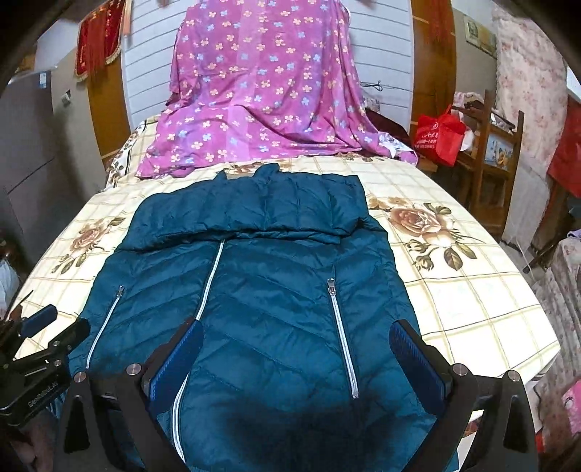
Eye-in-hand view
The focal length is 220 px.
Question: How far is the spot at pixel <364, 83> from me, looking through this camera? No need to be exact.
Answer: 915 millimeters

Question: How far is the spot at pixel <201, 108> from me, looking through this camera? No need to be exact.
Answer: 807 millimeters

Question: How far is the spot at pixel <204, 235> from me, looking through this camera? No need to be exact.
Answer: 367 millimeters

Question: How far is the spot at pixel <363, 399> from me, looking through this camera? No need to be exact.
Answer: 179 millimeters

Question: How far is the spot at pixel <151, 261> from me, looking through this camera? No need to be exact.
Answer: 351 millimeters

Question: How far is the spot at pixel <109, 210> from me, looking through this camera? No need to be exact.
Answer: 583 millimeters

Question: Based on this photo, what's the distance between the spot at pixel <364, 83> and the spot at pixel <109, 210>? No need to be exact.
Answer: 1354 millimeters

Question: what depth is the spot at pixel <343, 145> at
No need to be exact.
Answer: 951 millimeters

